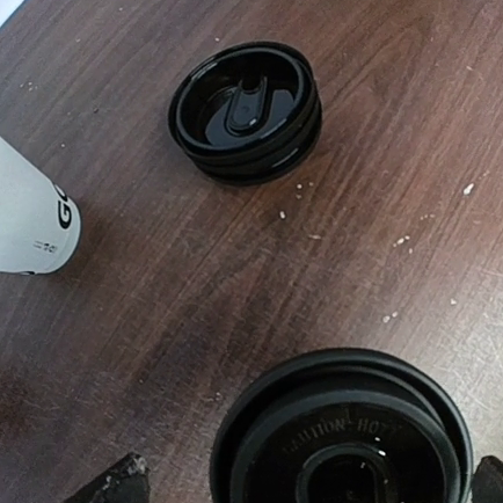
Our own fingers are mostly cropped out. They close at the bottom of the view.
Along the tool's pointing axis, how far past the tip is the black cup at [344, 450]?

1.2 cm from the fingertips.

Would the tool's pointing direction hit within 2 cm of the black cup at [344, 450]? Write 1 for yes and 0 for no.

1

